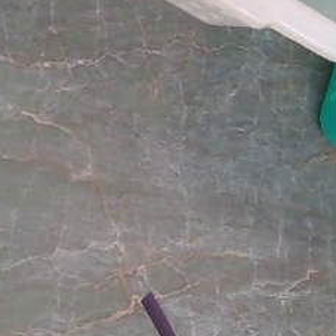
(1) how far is the point at x=46, y=58 from the point at x=34, y=217 in real life
(A) 7.3 cm
(B) 3.8 cm
(C) 1.0 cm
(D) 2.0 cm
Solution: (A)
(2) Need depth of the point at x=79, y=211 from the camera.
(A) 48.9 cm
(B) 15.4 cm
(C) 27.4 cm
(D) 87.2 cm
Solution: (C)
(3) If I'm looking through this camera, how far away is the point at x=34, y=217?
(A) 46.7 cm
(B) 26.6 cm
Solution: (B)
(4) Camera-to-point at x=28, y=188 range?
(A) 26.5 cm
(B) 45.4 cm
Solution: (A)
(5) Depth of the point at x=208, y=218 from the viewer?
(A) 17.6 cm
(B) 88.0 cm
(C) 30.1 cm
(D) 51.5 cm
Solution: (C)
